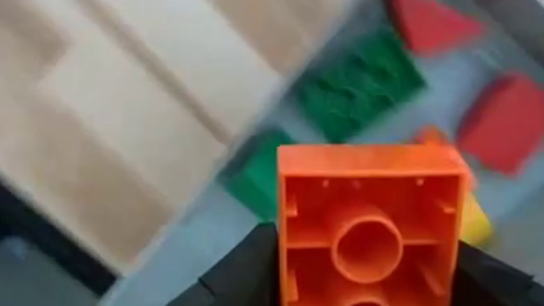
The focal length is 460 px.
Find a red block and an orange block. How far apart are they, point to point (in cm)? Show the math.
Red block: at (518, 115), depth: about 20.1 cm
Orange block: at (372, 197), depth: about 8.9 cm
Gap across the image: about 8.5 cm
Depth gap = 20.1 - 8.9 = 11.2 cm
Straight-line distance = sqrt(gap across the image^2 + depth gap^2) = sqrt(8.5^2 + 11.2^2) = 14.1 cm
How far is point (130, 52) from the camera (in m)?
0.210
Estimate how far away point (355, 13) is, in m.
0.199
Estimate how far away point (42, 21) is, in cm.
20.7
